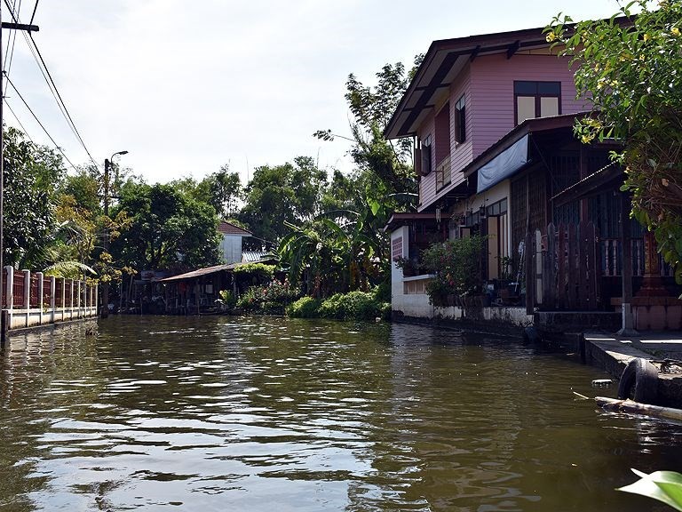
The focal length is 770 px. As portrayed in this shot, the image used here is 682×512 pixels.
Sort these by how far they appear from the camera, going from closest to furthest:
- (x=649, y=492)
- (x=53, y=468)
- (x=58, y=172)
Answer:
(x=649, y=492), (x=53, y=468), (x=58, y=172)

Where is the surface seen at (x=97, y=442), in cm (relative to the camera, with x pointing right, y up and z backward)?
(-185, -141, -590)

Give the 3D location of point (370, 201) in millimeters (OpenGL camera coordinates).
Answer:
(1234, 2263, -32076)

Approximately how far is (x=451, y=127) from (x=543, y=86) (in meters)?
3.31

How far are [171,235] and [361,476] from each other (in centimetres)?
4668

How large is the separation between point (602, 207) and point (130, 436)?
1187cm

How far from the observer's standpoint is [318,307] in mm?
36307

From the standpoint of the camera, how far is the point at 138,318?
124 feet

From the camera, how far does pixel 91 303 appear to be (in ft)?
120

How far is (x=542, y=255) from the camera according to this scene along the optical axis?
1371cm

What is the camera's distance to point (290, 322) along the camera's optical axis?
3081 centimetres

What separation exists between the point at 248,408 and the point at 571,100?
1740cm

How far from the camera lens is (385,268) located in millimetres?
34469

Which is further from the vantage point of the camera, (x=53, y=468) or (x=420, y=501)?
(x=53, y=468)

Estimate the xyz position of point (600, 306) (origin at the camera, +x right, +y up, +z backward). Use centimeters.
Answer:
(455, -88, -1350)

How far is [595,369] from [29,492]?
7812 mm

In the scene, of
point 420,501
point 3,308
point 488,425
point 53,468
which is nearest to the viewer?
point 420,501

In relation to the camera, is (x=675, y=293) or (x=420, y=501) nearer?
(x=420, y=501)

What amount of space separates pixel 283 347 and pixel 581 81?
32.6 feet

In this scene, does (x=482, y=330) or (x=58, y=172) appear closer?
(x=482, y=330)

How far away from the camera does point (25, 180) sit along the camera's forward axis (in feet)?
85.5

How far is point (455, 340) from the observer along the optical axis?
53.8ft

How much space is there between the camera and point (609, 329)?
41.3 feet
